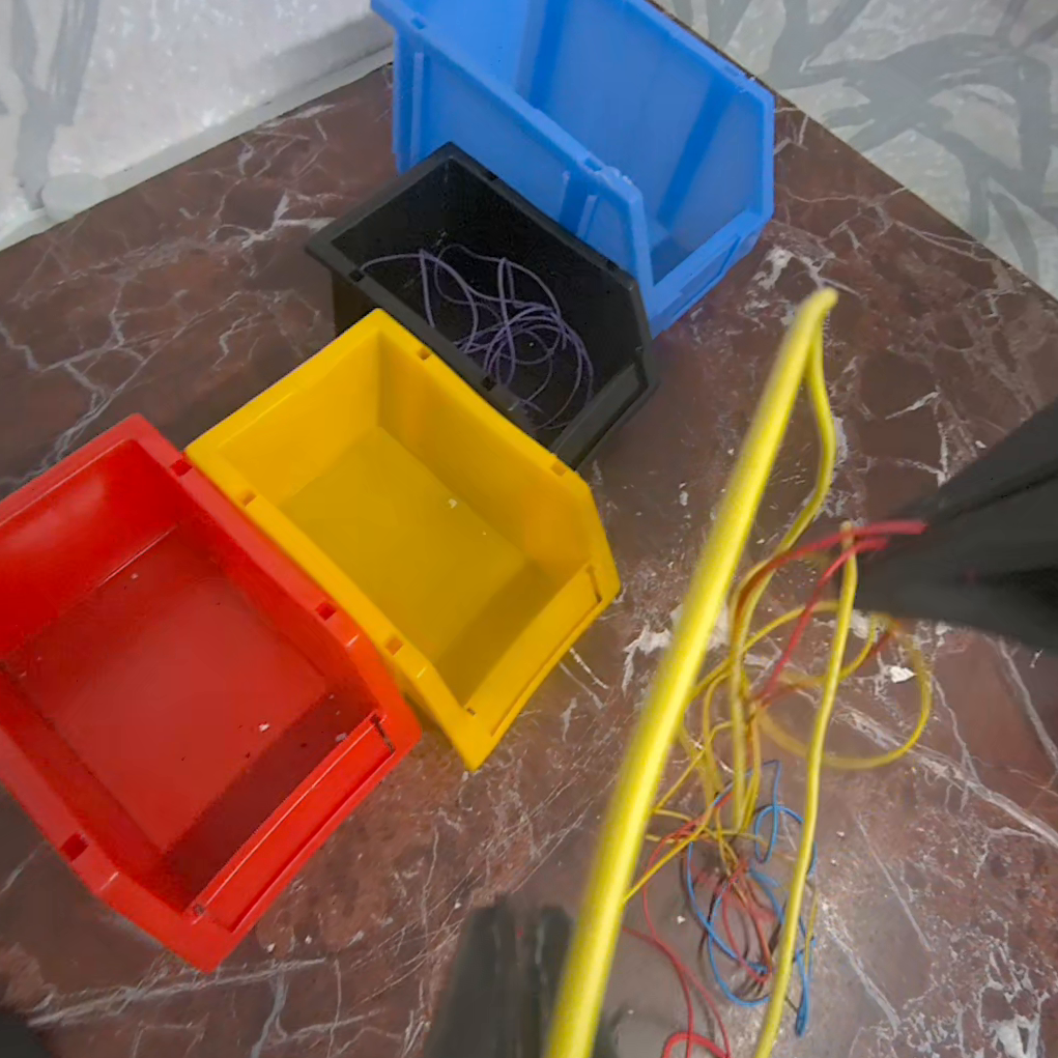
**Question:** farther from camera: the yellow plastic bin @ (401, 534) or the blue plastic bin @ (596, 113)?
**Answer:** blue plastic bin

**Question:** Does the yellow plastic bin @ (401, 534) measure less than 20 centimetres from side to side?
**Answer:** Yes

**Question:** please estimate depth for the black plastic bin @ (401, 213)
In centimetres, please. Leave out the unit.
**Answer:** 40.9

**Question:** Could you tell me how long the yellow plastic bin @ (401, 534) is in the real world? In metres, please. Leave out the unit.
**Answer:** 0.181

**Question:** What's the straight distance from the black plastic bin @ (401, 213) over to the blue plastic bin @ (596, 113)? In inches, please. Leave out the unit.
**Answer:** 8.4

